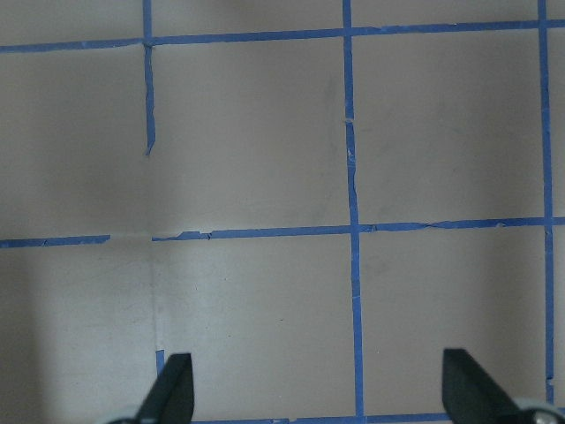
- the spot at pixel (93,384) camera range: 51.5 centimetres
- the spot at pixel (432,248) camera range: 50.5 centimetres
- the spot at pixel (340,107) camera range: 50.2 centimetres
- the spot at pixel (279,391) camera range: 51.1 centimetres
